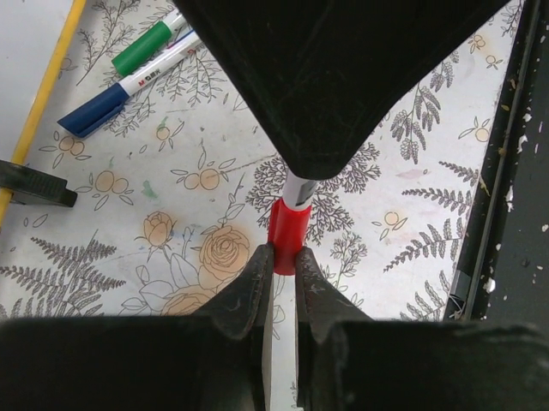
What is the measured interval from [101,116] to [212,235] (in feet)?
0.326

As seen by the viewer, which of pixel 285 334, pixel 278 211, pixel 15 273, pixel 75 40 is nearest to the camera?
pixel 278 211

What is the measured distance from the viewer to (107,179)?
8.44 inches

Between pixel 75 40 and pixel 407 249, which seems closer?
pixel 407 249

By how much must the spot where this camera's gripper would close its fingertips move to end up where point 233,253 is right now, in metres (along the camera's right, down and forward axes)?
(-0.025, 0.005, 0.046)

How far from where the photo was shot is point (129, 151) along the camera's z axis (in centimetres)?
21.8

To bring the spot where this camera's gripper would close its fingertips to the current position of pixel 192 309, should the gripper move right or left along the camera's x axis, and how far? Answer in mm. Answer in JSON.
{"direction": "left", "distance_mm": 45}

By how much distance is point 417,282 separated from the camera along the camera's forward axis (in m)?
0.183

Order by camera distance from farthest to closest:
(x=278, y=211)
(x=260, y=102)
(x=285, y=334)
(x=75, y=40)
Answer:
(x=75, y=40) > (x=285, y=334) > (x=278, y=211) > (x=260, y=102)

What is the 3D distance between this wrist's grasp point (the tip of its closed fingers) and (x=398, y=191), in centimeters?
8.5

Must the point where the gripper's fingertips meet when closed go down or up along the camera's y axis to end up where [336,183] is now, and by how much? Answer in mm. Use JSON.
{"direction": "up", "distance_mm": 32}

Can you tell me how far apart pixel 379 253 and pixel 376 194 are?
0.032m

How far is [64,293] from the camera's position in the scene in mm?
197

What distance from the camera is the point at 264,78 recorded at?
0.236ft

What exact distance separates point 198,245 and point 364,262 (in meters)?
0.088

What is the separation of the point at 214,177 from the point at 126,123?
66mm

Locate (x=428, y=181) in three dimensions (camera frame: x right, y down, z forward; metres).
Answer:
(0.084, -0.013, 0.198)

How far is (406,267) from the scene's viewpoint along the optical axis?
185mm

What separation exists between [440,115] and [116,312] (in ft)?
0.683

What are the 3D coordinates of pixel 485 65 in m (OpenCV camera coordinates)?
(0.127, -0.084, 0.216)

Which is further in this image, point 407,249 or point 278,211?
point 407,249

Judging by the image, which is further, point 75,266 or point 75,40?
point 75,40

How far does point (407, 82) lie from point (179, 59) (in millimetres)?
190

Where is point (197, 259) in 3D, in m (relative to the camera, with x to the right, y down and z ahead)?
(-0.040, 0.028, 0.196)

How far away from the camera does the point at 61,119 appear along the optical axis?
217 millimetres

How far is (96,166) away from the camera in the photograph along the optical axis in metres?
0.217

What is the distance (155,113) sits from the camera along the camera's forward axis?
0.225 m
